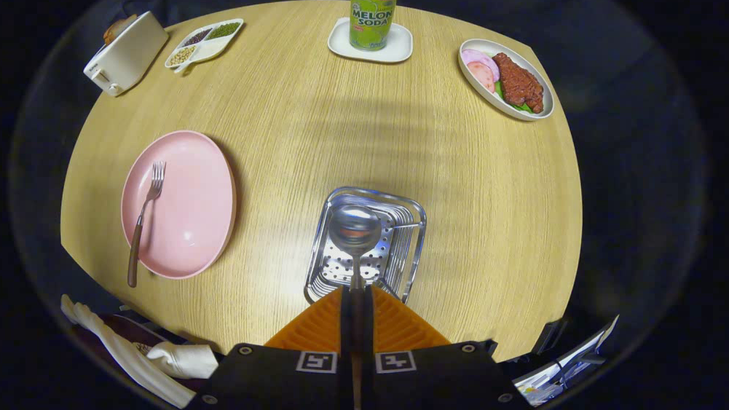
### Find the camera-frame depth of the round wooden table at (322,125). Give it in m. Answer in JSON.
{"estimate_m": 0.277}

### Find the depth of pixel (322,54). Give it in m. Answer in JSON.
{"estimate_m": 0.299}

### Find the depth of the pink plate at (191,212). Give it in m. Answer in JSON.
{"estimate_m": 0.240}

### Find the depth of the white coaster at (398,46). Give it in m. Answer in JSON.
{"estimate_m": 0.302}

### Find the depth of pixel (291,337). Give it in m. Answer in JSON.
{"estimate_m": 0.085}

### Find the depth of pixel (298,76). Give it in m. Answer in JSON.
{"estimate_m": 0.288}

